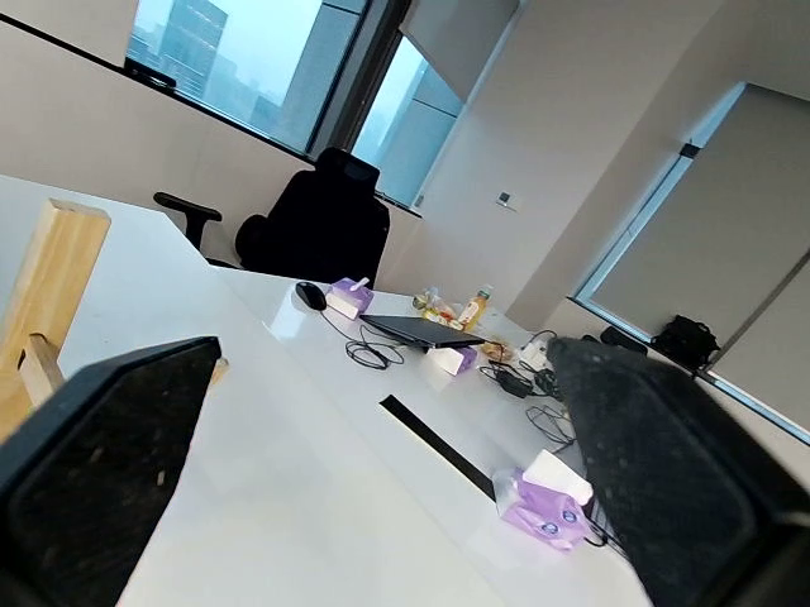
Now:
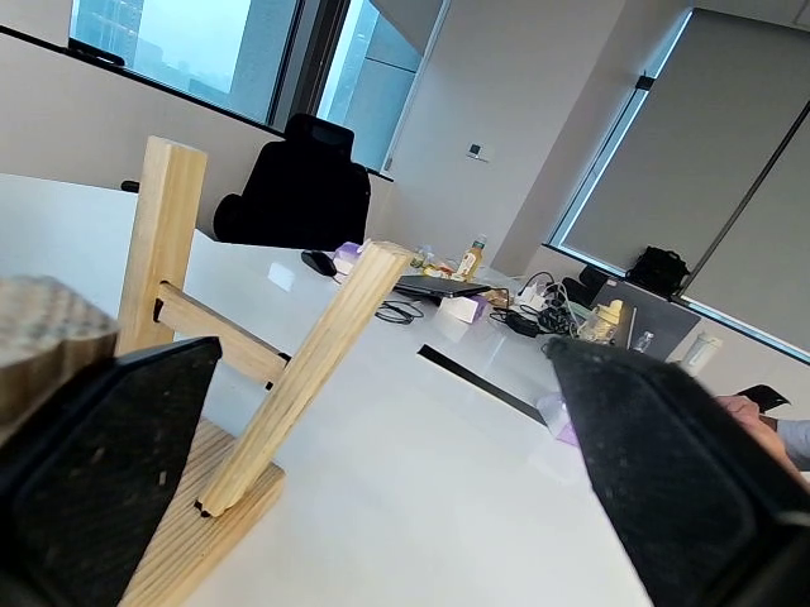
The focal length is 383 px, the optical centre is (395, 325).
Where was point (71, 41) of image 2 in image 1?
[128, 60]
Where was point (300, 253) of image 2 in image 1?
[295, 284]
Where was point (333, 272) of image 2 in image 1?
[322, 306]
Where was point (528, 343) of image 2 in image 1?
[513, 402]
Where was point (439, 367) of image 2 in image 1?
[399, 422]
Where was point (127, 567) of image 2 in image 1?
on the gripper
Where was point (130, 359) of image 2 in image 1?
on the gripper
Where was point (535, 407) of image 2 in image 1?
[490, 478]
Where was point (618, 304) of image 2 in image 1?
hidden
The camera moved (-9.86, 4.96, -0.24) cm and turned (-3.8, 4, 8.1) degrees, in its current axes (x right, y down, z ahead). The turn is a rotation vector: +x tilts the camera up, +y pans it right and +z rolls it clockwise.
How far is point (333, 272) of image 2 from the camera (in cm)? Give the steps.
Same point in image 1: (322, 306)
Lens distortion: small
Corrected for the turn = (322, 306) rotated by (3.8, -4, -8.1) degrees = (290, 293)
Shift in x = 290 − 333 = -43 px
Pixels from centre = 290 − 395 = -105 px
Depth = (focal length × move right − pixels from centre × move ahead) ÷ shift = (383 × (-9.86) − (-105) × (-0.24)) ÷ (-43) = (-3776.38 − 25.2) ÷ (-43) = -3801.58 ÷ (-43) = 88.4 cm
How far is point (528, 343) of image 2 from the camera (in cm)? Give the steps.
Same point in image 1: (513, 402)
Lens distortion: small
Corrected for the turn = (513, 402) rotated by (3.8, -4, -8.1) degrees = (491, 360)
Shift in x = 491 − 528 = -37 px
Pixels from centre = 491 − 395 = 96 px
Depth = (focal length × move right − pixels from centre × move ahead) ÷ shift = (383 × (-9.86) − 96 × (-0.24)) ÷ (-37) = (-3776.38 − (-23.04)) ÷ (-37) = -3753.34 ÷ (-37) = 101.4 cm
